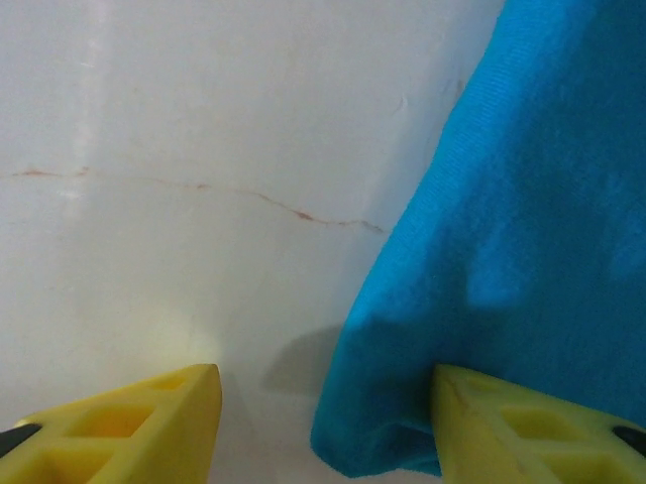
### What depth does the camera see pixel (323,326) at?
3.8in

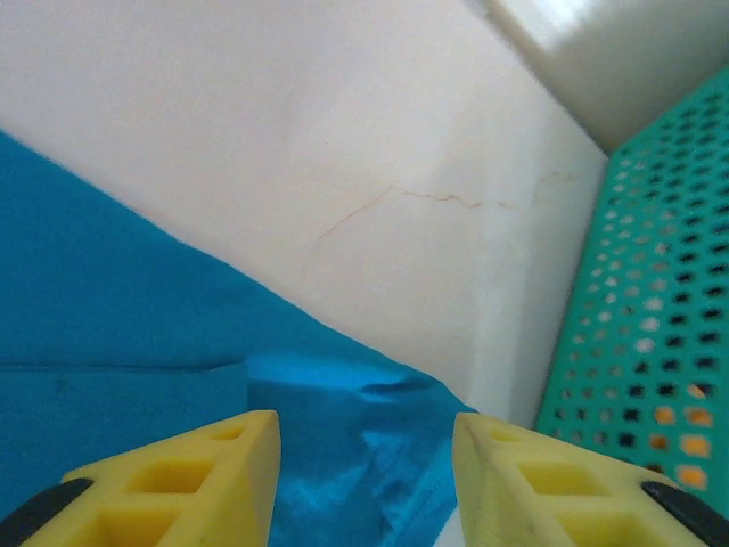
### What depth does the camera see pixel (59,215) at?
5.5in

